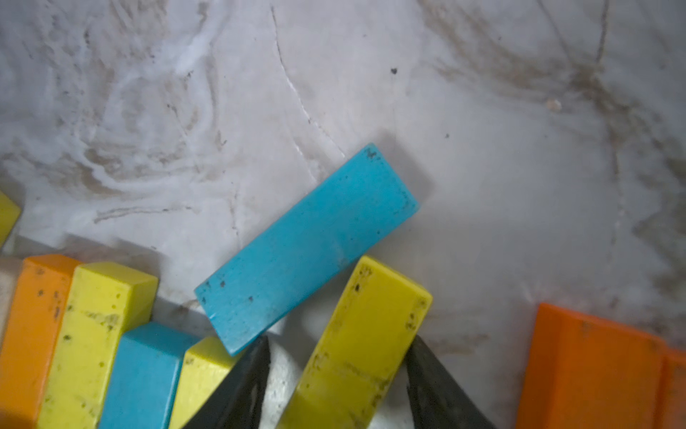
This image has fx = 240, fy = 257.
Pointing the TCP at the yellow block near [363, 335] means moving it in the image up.
Measured left/right from the fingertips, the orange block near [601, 370] sits 8.4 cm to the right.
The lateral offset of the yellow block near [363, 335] from the gripper fingertips is 0.8 cm to the right.
